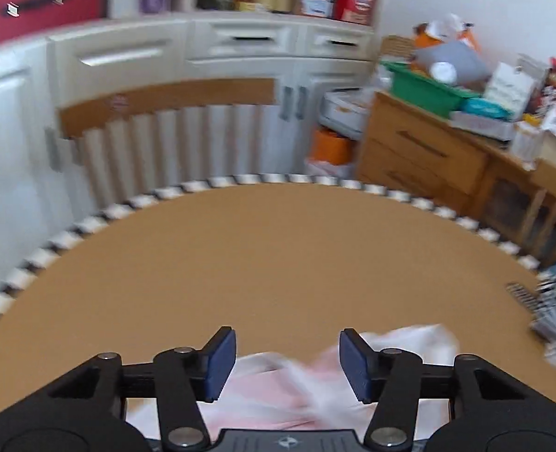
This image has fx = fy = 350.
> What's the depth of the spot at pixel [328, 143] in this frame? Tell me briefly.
50.2in, roughly.
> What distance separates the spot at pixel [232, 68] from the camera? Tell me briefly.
The spot at pixel [232, 68] sits about 44.0in away.
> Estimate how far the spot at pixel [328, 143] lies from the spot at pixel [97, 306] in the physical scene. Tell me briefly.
Approximately 43.1in.
